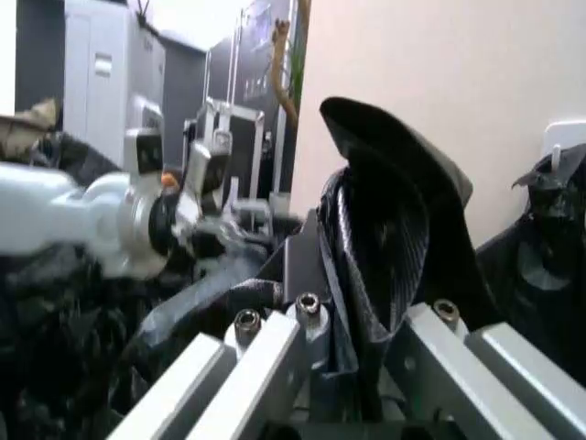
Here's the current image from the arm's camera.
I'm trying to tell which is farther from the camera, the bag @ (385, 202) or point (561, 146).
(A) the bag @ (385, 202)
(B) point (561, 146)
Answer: B
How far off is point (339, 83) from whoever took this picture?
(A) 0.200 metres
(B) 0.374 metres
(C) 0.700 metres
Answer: C
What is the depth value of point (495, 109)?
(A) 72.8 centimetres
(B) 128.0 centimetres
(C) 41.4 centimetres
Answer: C
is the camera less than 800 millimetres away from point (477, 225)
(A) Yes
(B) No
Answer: A
